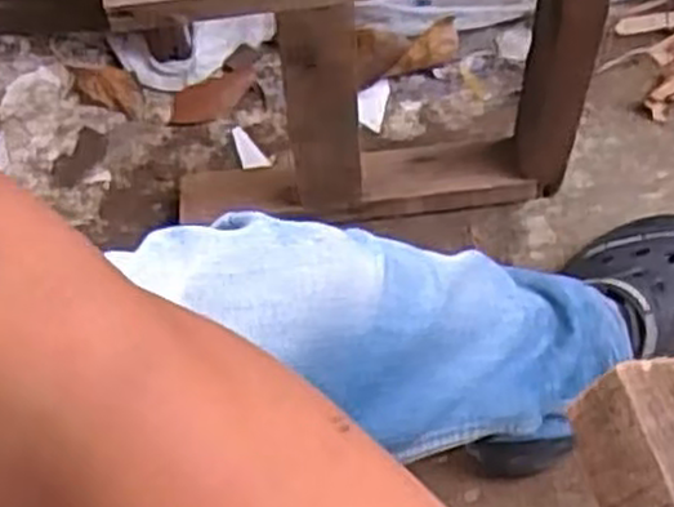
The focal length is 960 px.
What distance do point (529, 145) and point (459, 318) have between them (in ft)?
1.130

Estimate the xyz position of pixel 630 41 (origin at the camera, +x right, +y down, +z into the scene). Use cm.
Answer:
(30.7, -22.2, 101.0)

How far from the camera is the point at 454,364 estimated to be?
58.0 centimetres

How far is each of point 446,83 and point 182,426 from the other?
2.756ft

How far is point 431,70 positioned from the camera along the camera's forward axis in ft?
3.271

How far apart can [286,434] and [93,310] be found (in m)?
0.051

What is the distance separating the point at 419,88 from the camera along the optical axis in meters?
0.999

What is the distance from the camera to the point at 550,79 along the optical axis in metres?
0.791

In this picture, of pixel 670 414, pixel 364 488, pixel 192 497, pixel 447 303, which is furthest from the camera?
pixel 447 303

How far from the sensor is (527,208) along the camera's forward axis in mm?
912

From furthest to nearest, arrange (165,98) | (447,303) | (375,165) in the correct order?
(165,98), (375,165), (447,303)

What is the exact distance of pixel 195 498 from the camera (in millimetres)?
198

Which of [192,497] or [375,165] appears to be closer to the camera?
[192,497]

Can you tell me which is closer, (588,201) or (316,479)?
(316,479)

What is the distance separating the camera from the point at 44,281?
7.65 inches

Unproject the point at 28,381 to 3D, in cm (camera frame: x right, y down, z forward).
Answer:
(-6.1, 2.5, 18.9)

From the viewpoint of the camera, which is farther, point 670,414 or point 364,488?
point 670,414

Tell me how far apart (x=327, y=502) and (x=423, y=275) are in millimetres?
339

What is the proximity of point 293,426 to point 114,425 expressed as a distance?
1.64 inches

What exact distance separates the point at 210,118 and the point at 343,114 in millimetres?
215

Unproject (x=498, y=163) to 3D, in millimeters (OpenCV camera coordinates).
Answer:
(150, -85, 902)

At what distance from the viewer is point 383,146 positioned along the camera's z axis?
949mm

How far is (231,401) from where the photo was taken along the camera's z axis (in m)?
0.210
